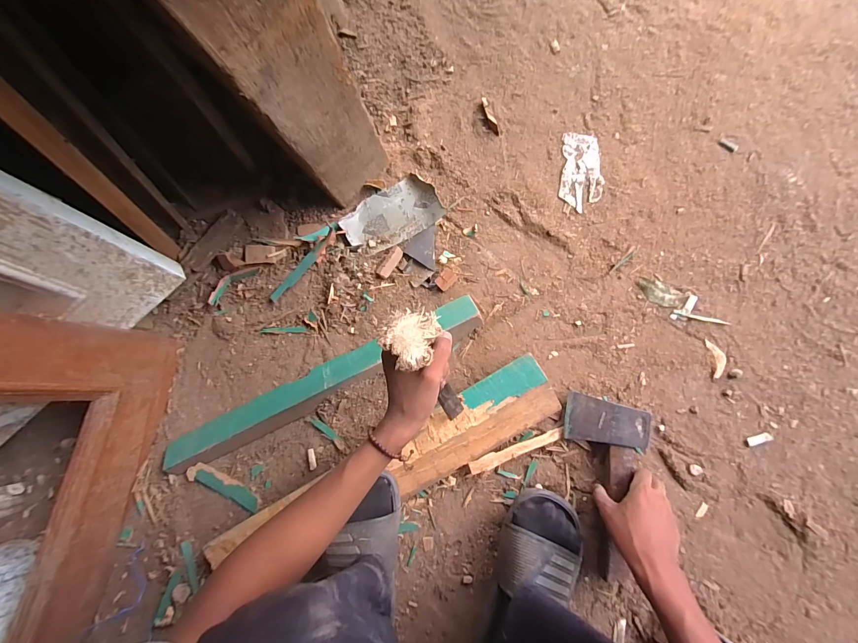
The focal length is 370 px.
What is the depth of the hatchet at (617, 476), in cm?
52.6
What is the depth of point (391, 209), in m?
0.625
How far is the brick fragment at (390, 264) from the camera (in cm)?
61.6
